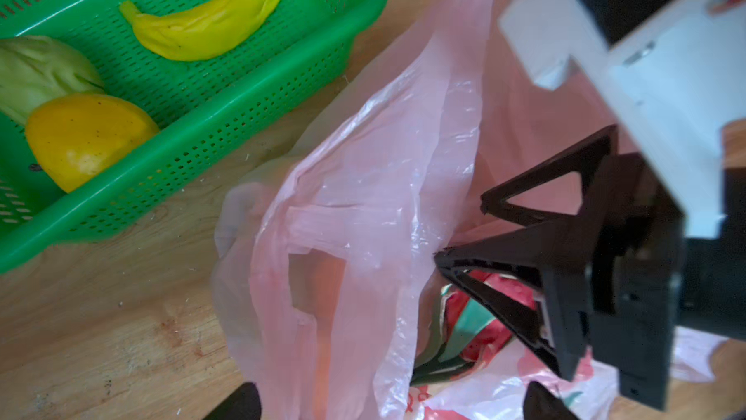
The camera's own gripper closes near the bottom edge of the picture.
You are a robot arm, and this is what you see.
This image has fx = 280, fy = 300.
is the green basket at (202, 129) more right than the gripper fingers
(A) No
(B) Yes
(A) No
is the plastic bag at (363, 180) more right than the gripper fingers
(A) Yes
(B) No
(B) No
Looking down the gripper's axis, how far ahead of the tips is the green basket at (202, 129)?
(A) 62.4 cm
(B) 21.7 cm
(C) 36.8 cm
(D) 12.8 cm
(D) 12.8 cm
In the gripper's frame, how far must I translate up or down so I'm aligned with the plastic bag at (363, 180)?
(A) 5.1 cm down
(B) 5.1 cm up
(B) 5.1 cm up
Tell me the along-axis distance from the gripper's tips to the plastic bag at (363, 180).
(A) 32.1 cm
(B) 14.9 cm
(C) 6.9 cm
(C) 6.9 cm
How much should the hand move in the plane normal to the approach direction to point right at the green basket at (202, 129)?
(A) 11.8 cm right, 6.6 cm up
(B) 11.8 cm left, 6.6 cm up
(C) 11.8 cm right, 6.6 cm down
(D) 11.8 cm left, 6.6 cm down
(B) 11.8 cm left, 6.6 cm up
